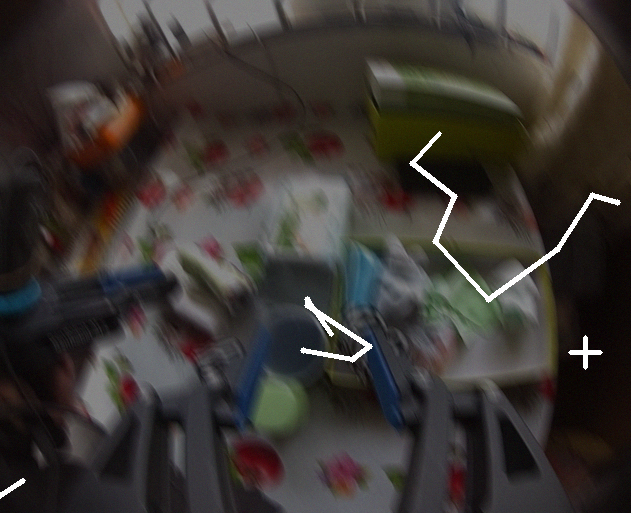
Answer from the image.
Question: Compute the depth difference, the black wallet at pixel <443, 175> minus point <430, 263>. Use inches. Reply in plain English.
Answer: Along the viewing axis, the black wallet at pixel <443, 175> lies beyond point <430, 263> by 1.9 inches.

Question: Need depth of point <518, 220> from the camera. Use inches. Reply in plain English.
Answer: Along the camera's viewing axis, point <518, 220> is 11.1 inches out.

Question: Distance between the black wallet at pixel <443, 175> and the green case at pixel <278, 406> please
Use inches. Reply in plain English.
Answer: Measured point to point, the black wallet at pixel <443, 175> and the green case at pixel <278, 406> are 15.2 inches apart.

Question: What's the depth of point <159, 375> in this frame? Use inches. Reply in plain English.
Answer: The range from the camera to point <159, 375> is 11.3 inches.

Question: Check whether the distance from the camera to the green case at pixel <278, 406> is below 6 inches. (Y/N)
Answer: N

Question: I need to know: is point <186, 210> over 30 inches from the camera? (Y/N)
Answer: N

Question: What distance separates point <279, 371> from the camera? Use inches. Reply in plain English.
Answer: The estimated depth of point <279, 371> from the camera is 8.4 inches.

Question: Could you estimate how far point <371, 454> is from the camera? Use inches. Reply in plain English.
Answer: Seen from the camera, point <371, 454> lies at a depth of 8.1 inches.

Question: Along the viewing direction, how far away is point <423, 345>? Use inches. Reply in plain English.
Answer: Point <423, 345> lies at roughly 8.4 inches from the camera.

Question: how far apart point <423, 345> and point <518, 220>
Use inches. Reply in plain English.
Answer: The straight-line distance between point <423, 345> and point <518, 220> is 10.8 inches.

